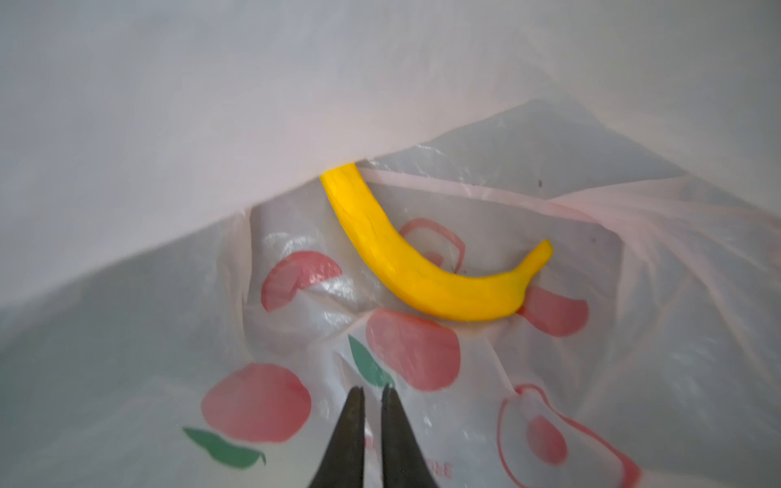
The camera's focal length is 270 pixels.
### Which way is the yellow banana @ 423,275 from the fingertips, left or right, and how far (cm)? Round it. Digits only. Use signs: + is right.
+3

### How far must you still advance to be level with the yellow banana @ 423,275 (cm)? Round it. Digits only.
8

